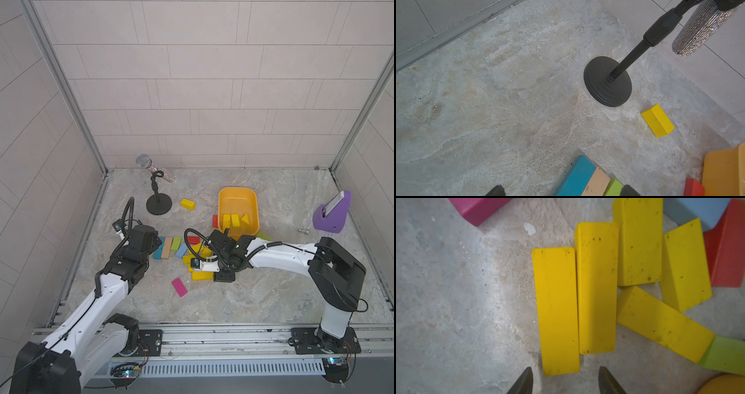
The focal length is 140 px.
Could you tell me the side and height adjustment to line the gripper up with the red block @ (692, 195)? No need to be exact. right by 24 cm, down by 15 cm
I need the approach-axis distance from the fingertips to the red block @ (692, 195). No need to be exact. 10 cm
